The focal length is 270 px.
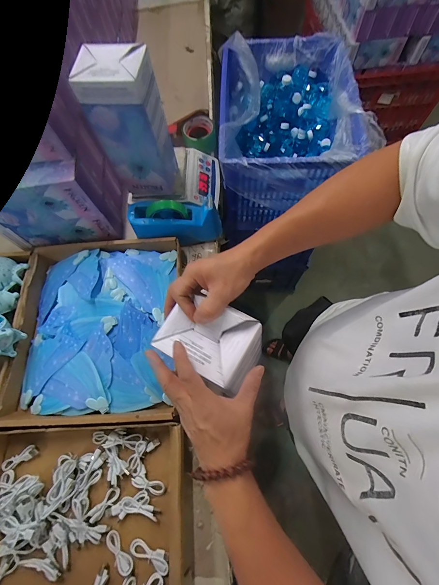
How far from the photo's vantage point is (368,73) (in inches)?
53.44

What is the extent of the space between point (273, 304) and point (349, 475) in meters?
1.082

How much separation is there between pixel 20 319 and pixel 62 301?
112 mm

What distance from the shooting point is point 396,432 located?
0.665 feet

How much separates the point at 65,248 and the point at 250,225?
546mm

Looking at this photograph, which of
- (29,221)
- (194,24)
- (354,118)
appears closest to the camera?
(29,221)

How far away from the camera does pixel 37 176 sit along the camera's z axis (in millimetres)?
500

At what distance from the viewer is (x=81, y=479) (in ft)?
1.601

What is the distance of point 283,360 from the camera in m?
1.284

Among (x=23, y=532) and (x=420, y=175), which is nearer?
(x=420, y=175)

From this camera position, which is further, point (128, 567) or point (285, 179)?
point (285, 179)

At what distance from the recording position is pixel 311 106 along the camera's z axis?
872 millimetres

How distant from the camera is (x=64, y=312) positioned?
0.560m

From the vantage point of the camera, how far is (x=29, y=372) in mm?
567

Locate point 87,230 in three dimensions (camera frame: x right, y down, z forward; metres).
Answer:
(-0.319, -0.150, 0.652)

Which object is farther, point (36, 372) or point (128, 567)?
point (36, 372)

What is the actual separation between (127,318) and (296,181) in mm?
516

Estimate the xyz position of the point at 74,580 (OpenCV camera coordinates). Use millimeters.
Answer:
(-246, 489, 459)

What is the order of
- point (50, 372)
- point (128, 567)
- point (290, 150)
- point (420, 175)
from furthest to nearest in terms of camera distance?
point (290, 150) > point (50, 372) > point (128, 567) > point (420, 175)

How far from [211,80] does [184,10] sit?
52.2cm

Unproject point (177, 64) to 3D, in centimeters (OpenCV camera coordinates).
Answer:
(-15.6, -84.0, 99.3)

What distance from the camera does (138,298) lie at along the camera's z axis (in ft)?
1.885
